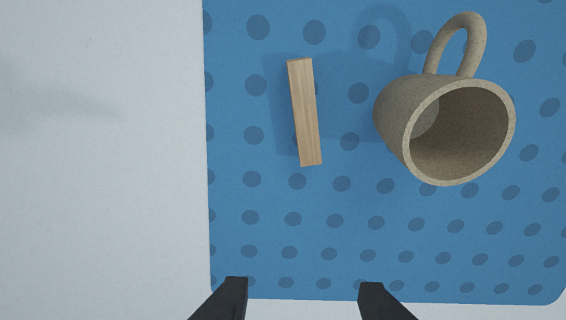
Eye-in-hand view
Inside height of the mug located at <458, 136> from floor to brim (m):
0.07 m
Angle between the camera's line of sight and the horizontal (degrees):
67°
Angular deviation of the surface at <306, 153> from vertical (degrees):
90°
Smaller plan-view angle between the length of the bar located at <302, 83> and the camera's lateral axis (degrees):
82°
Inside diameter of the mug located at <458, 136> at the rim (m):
0.06 m
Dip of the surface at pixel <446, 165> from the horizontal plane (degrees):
88°
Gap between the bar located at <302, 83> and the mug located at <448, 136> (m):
0.05 m
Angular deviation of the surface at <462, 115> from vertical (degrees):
5°
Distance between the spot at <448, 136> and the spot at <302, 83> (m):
0.13 m
